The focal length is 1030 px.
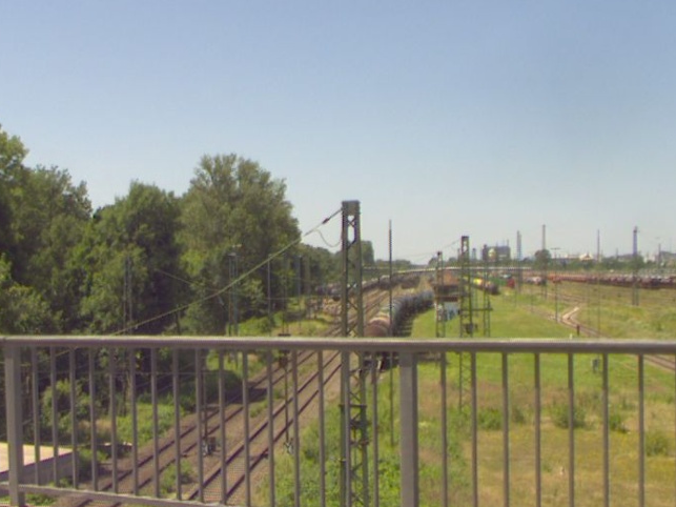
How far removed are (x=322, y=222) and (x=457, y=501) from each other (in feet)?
63.7

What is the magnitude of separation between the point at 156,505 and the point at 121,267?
34.4 m

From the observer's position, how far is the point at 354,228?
78.0ft

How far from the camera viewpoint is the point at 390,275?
54337mm

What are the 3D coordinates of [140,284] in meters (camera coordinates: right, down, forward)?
(-14.55, 2.15, 75.18)

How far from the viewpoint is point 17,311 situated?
51172 mm

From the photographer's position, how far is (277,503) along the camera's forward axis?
4106 cm

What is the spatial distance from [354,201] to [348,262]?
4.41 ft

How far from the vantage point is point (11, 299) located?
166 feet

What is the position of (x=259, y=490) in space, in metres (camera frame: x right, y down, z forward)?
(-3.59, 10.35, 46.67)

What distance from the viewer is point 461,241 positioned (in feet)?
216

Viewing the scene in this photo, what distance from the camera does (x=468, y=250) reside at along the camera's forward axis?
6583cm

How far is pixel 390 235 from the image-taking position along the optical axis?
178 feet

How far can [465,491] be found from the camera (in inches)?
1683

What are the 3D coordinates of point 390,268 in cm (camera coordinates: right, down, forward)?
(252, 78, 5440)
